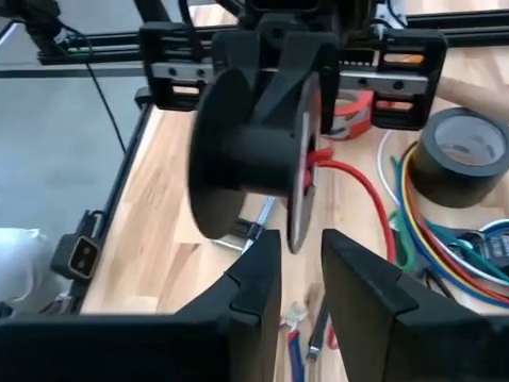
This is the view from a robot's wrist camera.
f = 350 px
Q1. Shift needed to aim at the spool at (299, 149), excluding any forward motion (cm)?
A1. 0.2 centimetres to the right / 2.4 centimetres up

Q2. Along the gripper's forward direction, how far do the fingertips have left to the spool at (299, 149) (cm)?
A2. Approximately 3.0 centimetres

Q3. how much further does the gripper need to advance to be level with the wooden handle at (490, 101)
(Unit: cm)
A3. Approximately 30.2 centimetres

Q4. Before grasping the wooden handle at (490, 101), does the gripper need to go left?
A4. No

